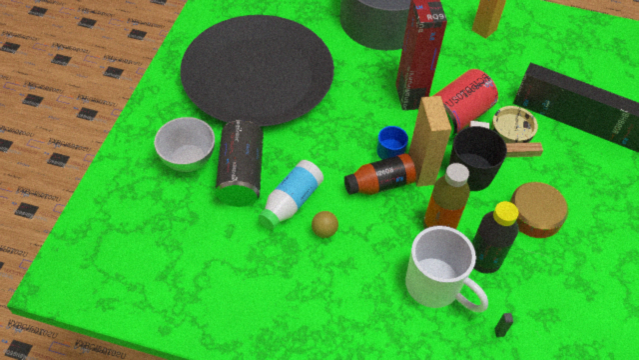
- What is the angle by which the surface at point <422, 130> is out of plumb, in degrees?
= 0
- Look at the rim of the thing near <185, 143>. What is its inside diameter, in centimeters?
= 9
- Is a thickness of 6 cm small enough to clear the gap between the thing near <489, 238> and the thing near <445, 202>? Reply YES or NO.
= NO.
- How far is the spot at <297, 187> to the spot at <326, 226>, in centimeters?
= 8
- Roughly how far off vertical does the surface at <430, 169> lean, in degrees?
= 0
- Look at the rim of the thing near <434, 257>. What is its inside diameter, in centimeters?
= 8
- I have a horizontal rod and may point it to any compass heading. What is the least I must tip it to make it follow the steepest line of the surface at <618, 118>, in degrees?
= 90
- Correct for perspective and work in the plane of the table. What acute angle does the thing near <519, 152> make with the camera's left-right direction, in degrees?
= 4
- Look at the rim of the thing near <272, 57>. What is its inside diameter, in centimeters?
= 26
